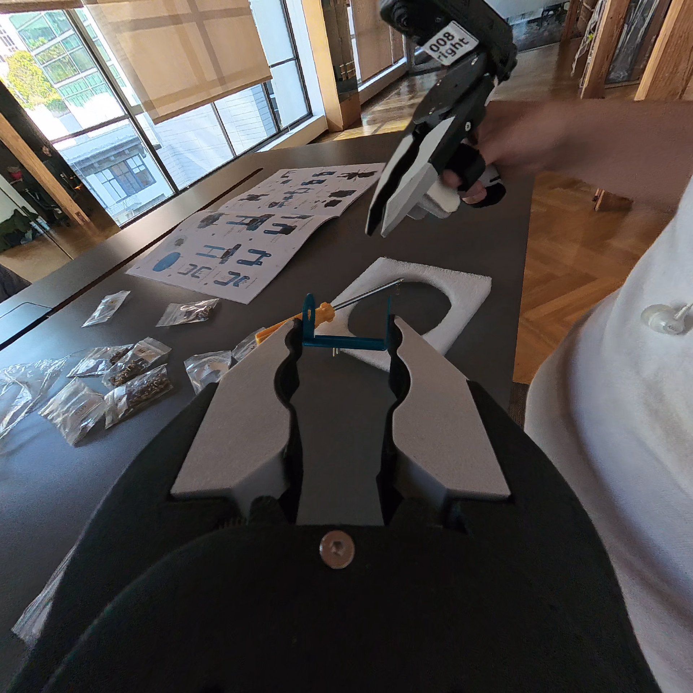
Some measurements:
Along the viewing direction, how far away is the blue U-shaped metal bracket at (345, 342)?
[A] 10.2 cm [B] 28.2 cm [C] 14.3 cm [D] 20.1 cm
C
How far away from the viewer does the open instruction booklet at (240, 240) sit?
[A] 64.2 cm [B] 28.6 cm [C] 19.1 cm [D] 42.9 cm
D
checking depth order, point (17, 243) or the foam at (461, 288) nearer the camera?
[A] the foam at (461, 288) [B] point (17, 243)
A
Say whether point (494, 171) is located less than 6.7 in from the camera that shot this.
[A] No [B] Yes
A
